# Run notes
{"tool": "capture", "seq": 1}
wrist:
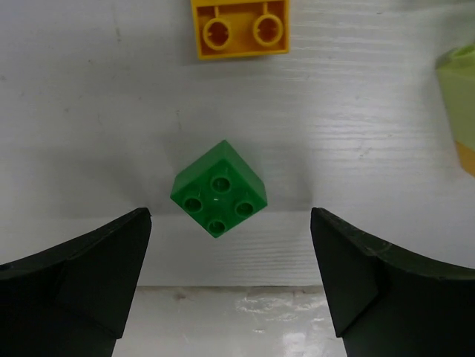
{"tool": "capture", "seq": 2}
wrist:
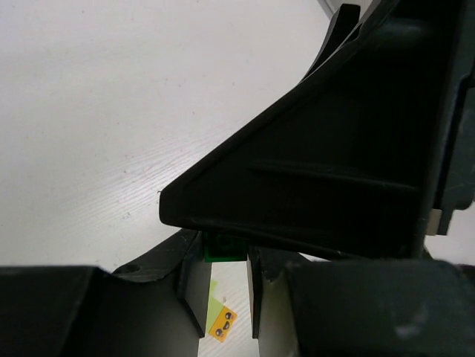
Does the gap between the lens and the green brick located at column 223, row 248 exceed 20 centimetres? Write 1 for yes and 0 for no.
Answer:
0
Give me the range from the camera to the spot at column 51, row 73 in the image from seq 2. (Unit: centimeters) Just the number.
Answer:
35
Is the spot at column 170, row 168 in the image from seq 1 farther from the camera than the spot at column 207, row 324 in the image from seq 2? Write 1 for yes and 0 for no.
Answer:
1
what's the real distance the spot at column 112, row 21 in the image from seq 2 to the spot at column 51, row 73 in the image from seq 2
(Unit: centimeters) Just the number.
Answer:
12
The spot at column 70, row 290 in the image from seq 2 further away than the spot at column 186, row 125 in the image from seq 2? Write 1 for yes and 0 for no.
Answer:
0
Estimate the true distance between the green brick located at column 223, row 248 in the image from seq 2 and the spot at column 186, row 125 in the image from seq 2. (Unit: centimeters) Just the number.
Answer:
30
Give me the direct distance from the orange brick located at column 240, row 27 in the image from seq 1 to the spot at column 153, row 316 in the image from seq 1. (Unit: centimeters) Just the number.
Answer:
18
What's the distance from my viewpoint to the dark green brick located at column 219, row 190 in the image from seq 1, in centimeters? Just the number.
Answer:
12
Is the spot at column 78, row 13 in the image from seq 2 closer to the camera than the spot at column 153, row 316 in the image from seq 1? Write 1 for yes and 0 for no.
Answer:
0
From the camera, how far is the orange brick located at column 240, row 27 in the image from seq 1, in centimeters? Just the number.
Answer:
10
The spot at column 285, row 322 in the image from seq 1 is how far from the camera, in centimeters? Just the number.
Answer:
20
